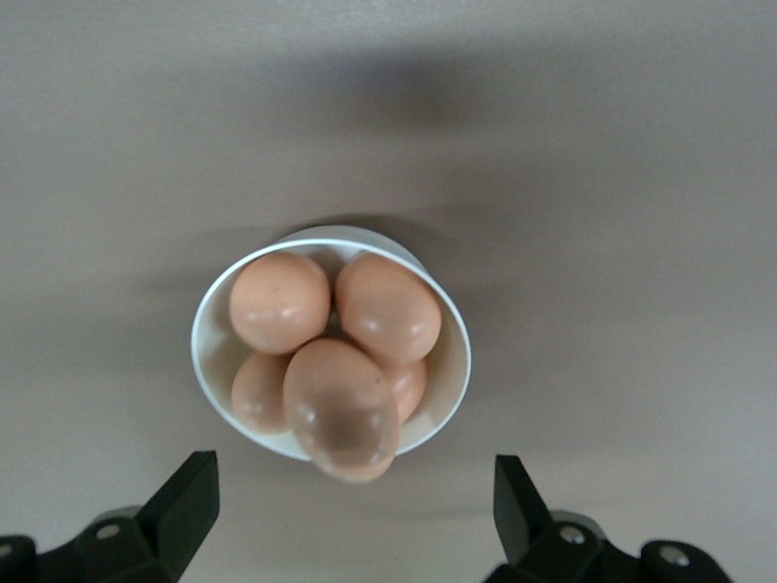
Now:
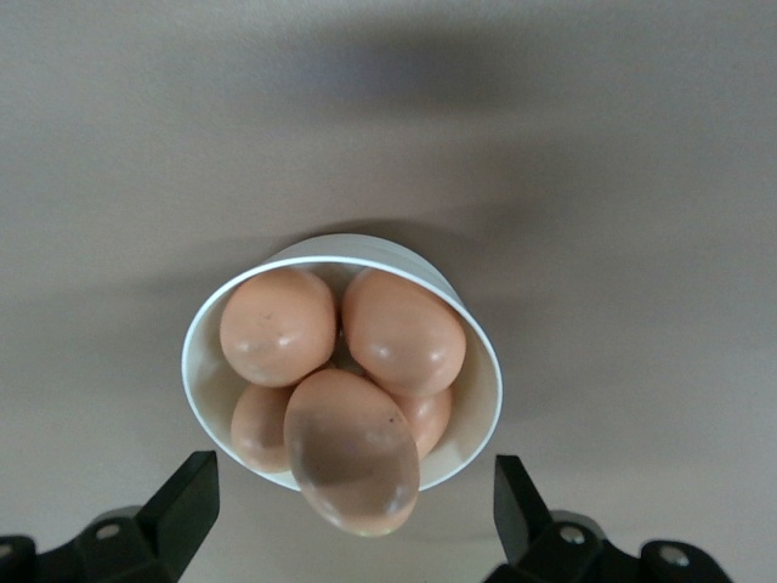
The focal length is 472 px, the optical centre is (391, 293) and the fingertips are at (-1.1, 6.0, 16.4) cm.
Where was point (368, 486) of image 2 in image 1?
[356, 437]
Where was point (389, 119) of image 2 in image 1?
[379, 130]
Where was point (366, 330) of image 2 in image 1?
[357, 305]
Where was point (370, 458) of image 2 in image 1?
[358, 414]
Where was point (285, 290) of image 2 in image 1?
[289, 269]
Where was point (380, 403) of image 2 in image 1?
[368, 368]
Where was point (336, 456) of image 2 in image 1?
[330, 411]
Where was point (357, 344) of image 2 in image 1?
[349, 317]
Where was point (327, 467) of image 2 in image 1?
[321, 421]
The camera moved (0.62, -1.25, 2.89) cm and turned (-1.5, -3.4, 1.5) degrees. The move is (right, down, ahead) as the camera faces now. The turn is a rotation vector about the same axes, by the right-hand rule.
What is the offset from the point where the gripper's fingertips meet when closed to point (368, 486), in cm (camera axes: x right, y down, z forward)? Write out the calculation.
In image 1: (356, 437)
Lens distortion: small
Corrected for the turn = (356, 437) rotated by (1.5, 3.4, -1.5) degrees = (388, 424)
Disparity in y = 424 - 486 = -62 px
Pixels from centre = 424 - 293 = 131 px
Depth = (focal length * move down - pixels from centre * move ahead) / disparity = (472 * (-1.25) - 131 * 2.89) / (-62) = (-590 - 378.59) / (-62) = -968.59 / (-62) = 15.6 cm
Right of the camera = (x - centre x) * depth / focal length = (368 - 391) * 15.6 / 472 = -0.8 cm
Down from the camera = (y - centre y) * depth / focal length = (486 - 293) * 15.6 / 472 = 6.4 cm
Offset = (right, down, depth) - fingertips = (-0.8, 6.4, 15.6) - (-1.1, 6.0, 16.4) = (0.3, 0.4, -0.8) cm
Between the fingers? yes
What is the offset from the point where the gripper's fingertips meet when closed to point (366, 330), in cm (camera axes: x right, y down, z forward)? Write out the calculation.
In image 1: (357, 305)
Lens distortion: small
Corrected for the turn = (357, 305) rotated by (1.5, 3.4, -1.5) degrees = (385, 293)
Disparity in y = 293 - 330 = -37 px
Pixels from centre = 293 - 293 = 0 px
Depth = (focal length * move down - pixels from centre * move ahead) / disparity = (472 * (-1.25) - 0 * 2.89) / (-37) = (-590 - 0) / (-37) = -590 / (-37) = 15.9 cm
Right of the camera = (x - centre x) * depth / focal length = (366 - 391) * 15.9 / 472 = -0.8 cm
Down from the camera = (y - centre y) * depth / focal length = (330 - 293) * 15.9 / 472 = 1.2 cm
Offset = (right, down, depth) - fingertips = (-0.8, 1.2, 15.9) - (-1.1, 6.0, 16.4) = (0.3, -4.8, -0.5) cm
Between the fingers? no
